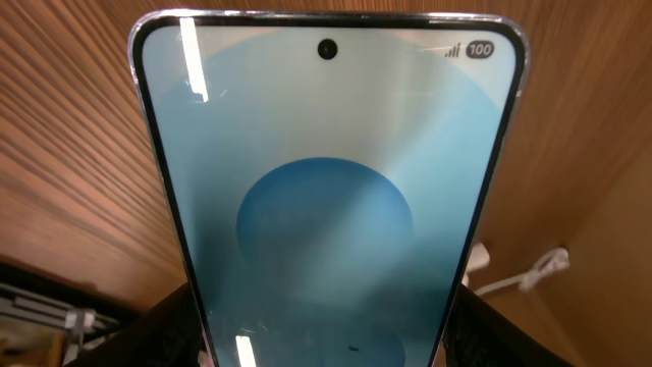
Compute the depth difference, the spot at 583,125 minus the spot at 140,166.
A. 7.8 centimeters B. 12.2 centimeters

B

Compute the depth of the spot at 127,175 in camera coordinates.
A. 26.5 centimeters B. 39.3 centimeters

A

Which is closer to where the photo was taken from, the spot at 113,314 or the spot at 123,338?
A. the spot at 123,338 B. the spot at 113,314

A

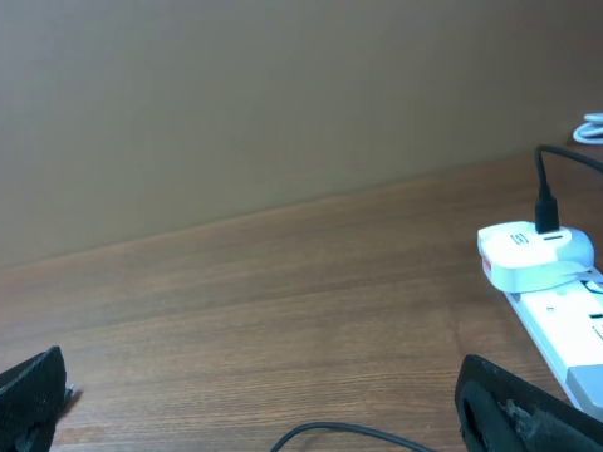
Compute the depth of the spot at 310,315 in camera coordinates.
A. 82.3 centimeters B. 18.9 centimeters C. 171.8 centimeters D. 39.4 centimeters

D

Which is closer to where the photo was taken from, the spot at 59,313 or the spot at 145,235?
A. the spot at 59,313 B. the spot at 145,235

A

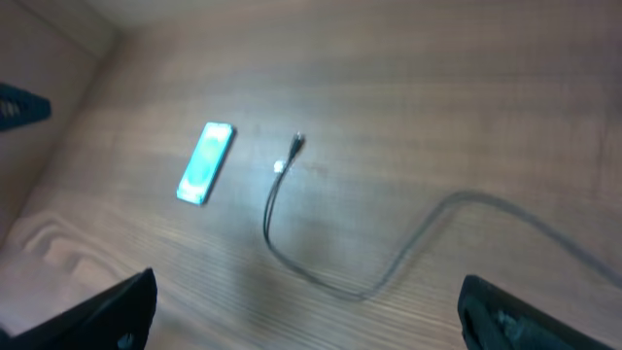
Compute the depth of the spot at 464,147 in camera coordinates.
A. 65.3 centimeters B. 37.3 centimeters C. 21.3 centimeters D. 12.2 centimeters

B

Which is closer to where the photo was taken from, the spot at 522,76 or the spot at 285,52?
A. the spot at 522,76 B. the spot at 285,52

A

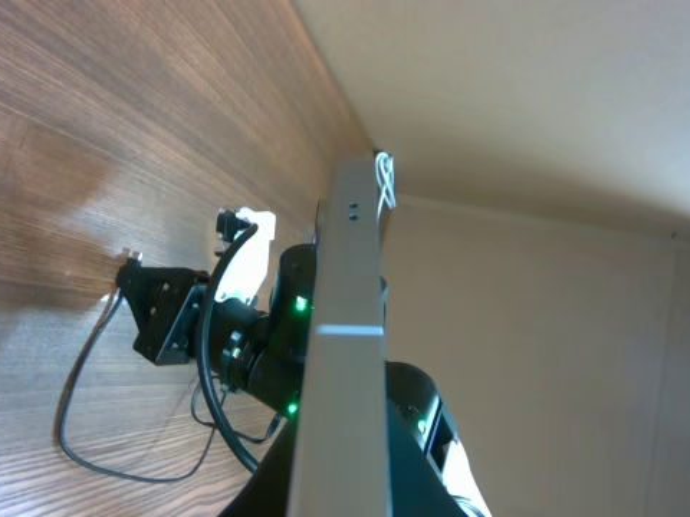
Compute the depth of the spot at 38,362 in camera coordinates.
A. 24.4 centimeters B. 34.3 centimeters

B

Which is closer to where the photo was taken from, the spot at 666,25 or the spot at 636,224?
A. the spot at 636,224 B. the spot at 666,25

B

